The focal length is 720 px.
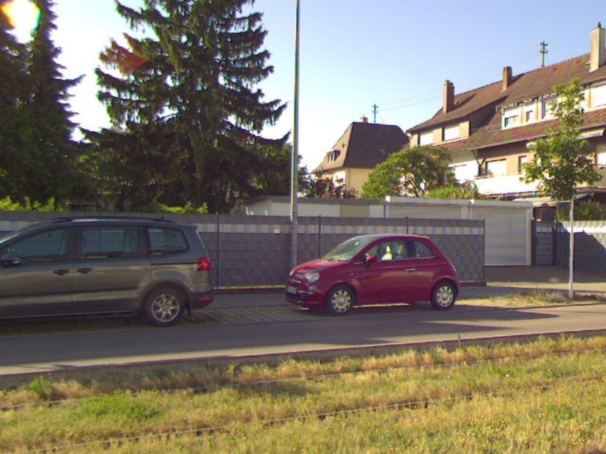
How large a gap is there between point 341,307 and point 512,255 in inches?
537

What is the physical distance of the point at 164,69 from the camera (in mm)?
39074

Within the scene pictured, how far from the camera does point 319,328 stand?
35.3 feet

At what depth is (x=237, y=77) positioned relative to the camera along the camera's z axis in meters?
38.8

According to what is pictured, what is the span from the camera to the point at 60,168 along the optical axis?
89.3ft

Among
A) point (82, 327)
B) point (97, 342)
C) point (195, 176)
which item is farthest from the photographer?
point (195, 176)

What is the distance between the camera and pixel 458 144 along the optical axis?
1742 inches

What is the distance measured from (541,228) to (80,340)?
1994cm

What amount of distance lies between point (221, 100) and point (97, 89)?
688 cm

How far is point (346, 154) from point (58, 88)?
39.0 m

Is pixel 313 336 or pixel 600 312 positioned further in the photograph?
pixel 600 312

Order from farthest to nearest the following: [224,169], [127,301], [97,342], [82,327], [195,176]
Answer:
[224,169] > [195,176] > [127,301] > [82,327] > [97,342]

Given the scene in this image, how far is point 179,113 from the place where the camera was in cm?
4165

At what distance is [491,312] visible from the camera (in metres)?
12.6

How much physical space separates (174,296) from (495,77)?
41096mm

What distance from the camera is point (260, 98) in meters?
40.3

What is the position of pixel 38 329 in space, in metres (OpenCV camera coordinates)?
(-3.79, 1.43, 11.15)

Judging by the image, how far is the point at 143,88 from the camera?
36.5 meters

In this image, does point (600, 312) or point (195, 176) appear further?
point (195, 176)

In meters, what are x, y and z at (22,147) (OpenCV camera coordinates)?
(-9.40, -2.60, 26.06)

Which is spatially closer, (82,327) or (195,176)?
(82,327)

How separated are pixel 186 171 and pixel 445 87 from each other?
24.4m

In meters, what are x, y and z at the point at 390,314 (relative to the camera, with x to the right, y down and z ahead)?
(1.53, 1.46, 12.50)
